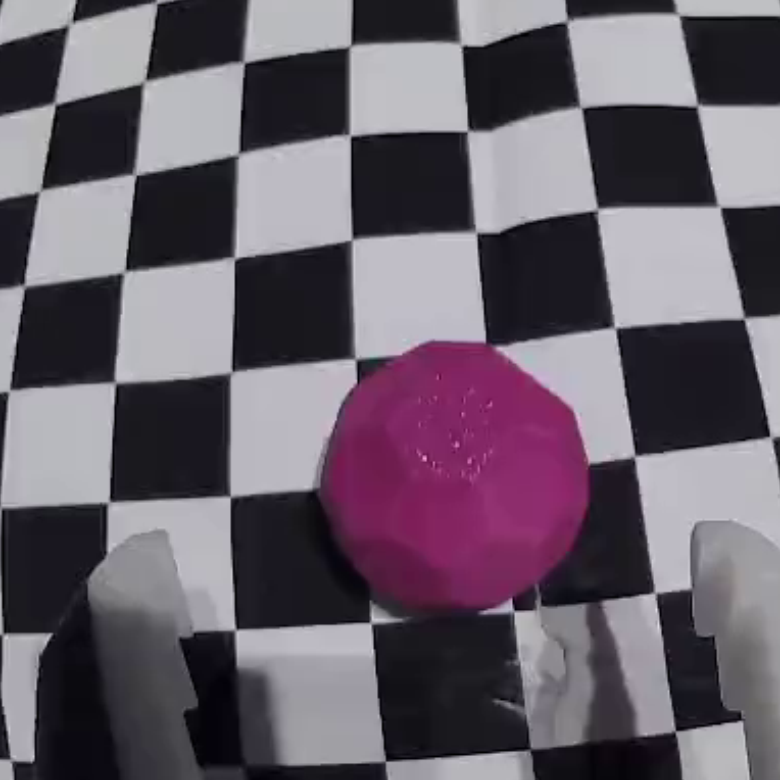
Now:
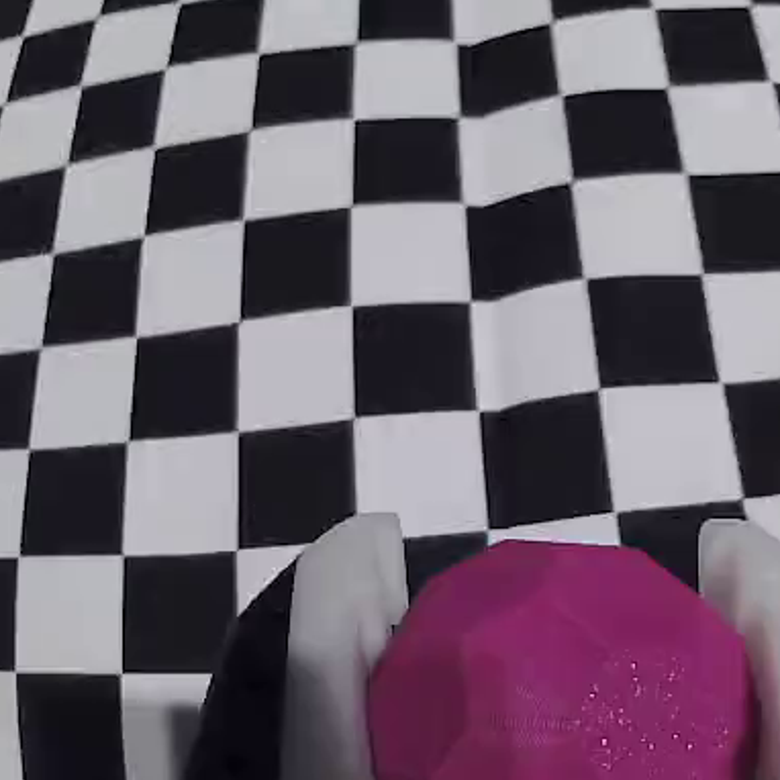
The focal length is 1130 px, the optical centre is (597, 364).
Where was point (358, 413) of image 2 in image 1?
[355, 235]
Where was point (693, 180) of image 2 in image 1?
[686, 21]
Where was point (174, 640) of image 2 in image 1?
[163, 462]
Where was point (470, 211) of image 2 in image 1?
[467, 50]
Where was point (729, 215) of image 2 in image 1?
[723, 53]
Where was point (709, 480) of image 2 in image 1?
[710, 300]
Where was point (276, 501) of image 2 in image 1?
[273, 321]
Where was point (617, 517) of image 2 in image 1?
[617, 333]
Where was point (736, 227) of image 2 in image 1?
[729, 64]
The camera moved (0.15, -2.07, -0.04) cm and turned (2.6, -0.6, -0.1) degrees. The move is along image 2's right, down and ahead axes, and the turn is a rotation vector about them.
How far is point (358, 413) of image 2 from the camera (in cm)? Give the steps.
In image 1: (355, 235)
Lens distortion: small
Without the rotation = (355, 235) rotated by (-2.6, 0.6, 0.1) degrees = (369, 287)
Shift in y = 287 - 413 = -126 px
Pixels from centre = 287 - 364 = -77 px
Depth = (focal length * move down - pixels from centre * move ahead) / shift = (1130 * (-2.07) - (-77) * (-0.04)) / (-126) = (-2339.1 - 3.08) / (-126) = -2342.18 / (-126) = 18.6 cm
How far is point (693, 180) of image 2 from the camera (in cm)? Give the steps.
In image 1: (686, 21)
Lens distortion: too large to triangulate
Depth: about 19.9 cm
